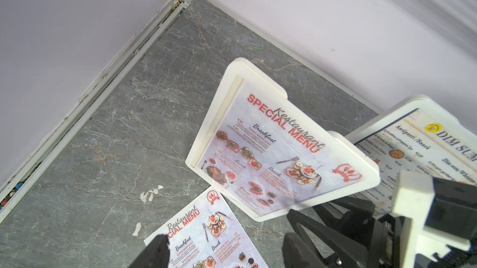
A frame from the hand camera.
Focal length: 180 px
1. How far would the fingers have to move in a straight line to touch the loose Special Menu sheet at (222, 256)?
0.248m
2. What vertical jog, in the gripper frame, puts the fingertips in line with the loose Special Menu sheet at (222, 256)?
0.212m down
